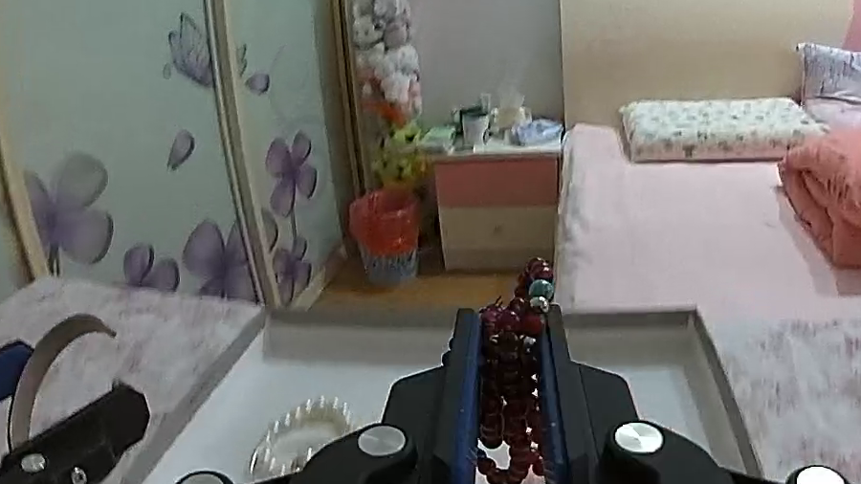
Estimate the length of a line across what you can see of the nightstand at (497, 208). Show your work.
True size ≈ 47.0 cm
Opposite edges: (497, 141), (497, 269)
Size in pixels = 269 - 141 = 128 px
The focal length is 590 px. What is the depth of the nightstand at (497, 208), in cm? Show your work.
Distance from the camera = focal length · true size / size in pixels = 590 · 47.0 / 128 = 216.6 cm
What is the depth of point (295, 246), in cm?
190.3
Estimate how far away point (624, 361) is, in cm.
39.1
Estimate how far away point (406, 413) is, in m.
0.085
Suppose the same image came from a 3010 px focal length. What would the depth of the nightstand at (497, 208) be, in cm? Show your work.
Distance from the camera = focal length · true size / size in pixels = 3010 · 47.0 / 128 = 1105.2 cm
